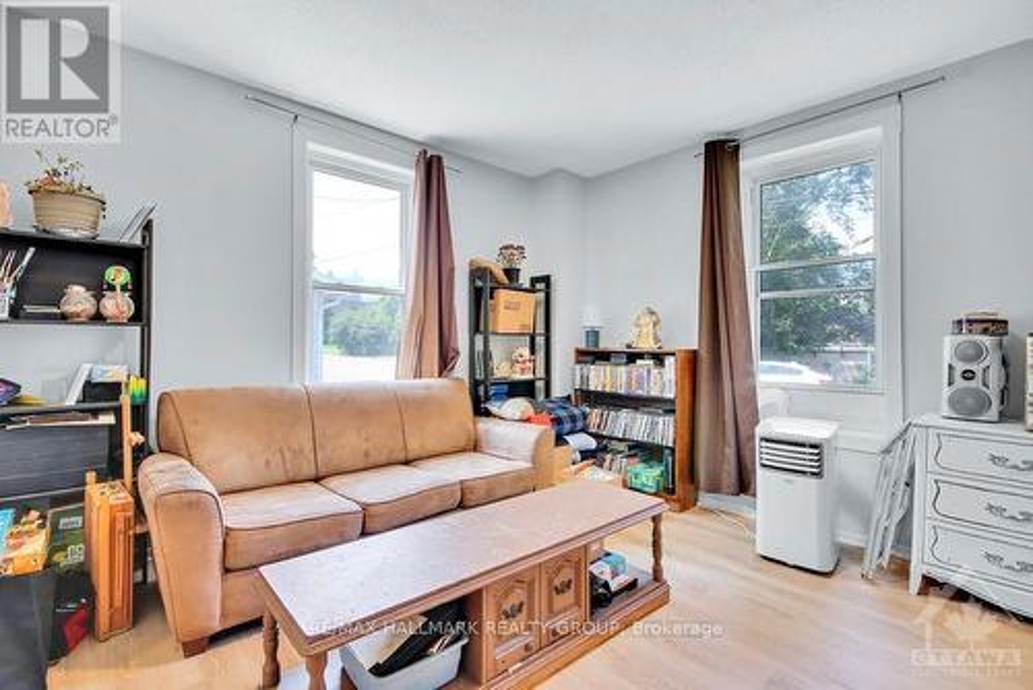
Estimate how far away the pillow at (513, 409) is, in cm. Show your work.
Opposite edges: (487, 409), (534, 409)
Physical size ≈ 29.6 cm
Size in the image = 534 - 487 = 47 px
Focal length ≈ 490 px
Distance from the camera = focal length × physical size / size in the image = 490 × 29.6 / 47 = 308.6 cm
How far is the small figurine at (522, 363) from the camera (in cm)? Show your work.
Opposite edges: (522, 345), (522, 378)
Physical size ≈ 24.0 cm
Size in the image = 378 - 345 = 33 px
Distance from the camera = focal length × physical size / size in the image = 490 × 24.0 / 33 = 356.4 cm
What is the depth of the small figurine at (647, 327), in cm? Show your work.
Opposite edges: (646, 306), (646, 349)
Physical size ≈ 29.5 cm
Size in the image = 349 - 306 = 43 px
Distance from the camera = focal length × physical size / size in the image = 490 × 29.5 / 43 = 336.2 cm
